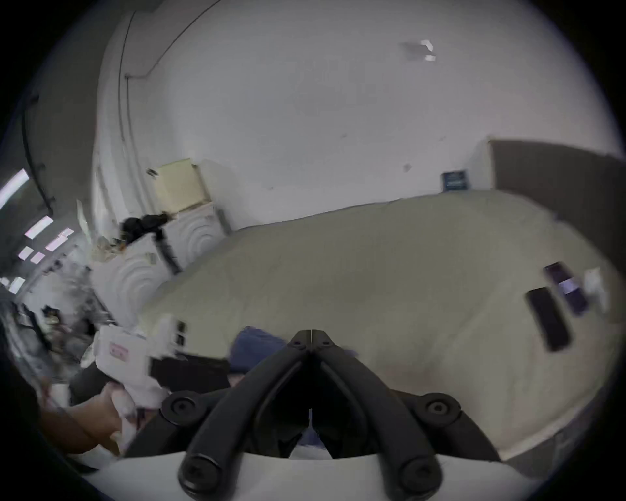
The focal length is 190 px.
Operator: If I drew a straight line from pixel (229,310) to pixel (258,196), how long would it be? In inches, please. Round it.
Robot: Roughly 44 in.
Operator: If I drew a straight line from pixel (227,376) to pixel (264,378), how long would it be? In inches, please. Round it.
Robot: Roughly 5 in.
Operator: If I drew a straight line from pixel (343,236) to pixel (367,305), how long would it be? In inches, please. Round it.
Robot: Roughly 16 in.
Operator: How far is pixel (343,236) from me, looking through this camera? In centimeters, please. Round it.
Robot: Somewhere near 74 cm.
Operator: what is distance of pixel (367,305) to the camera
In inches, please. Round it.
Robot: Roughly 15 in.
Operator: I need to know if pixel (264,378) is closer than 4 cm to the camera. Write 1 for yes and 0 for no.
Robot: 0
